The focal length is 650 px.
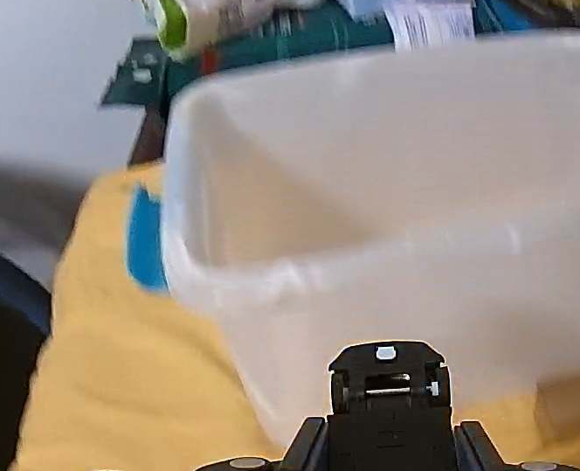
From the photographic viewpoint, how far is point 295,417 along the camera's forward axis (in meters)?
0.313

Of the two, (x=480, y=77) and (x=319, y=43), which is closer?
(x=480, y=77)

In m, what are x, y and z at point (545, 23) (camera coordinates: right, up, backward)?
(0.228, 0.200, -0.545)

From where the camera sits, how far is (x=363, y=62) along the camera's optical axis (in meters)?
0.376

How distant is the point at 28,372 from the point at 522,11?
68.1 cm

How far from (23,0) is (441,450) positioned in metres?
0.758

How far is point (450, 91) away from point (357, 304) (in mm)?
189

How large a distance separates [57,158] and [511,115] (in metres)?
0.645

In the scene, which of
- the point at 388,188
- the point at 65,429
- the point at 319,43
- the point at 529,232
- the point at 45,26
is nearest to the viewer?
the point at 529,232

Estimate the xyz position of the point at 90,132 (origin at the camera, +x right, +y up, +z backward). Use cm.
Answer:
(-26.6, 13.8, -83.1)

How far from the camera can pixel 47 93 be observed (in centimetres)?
79.0

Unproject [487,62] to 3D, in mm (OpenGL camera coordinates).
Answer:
(120, 109, -383)

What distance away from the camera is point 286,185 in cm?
41.6

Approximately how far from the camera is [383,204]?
0.432 meters

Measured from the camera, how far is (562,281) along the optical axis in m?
0.272

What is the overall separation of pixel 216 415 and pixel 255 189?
0.141 m

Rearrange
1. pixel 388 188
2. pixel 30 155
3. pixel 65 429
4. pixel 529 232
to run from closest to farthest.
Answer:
pixel 529 232
pixel 65 429
pixel 388 188
pixel 30 155

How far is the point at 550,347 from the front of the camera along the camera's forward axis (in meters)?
0.307

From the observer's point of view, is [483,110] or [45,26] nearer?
[483,110]

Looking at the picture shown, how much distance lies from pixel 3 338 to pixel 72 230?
0.220 m

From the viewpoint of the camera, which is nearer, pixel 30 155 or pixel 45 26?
pixel 45 26

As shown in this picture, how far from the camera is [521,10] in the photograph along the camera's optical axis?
558 mm

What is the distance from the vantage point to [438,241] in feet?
0.791
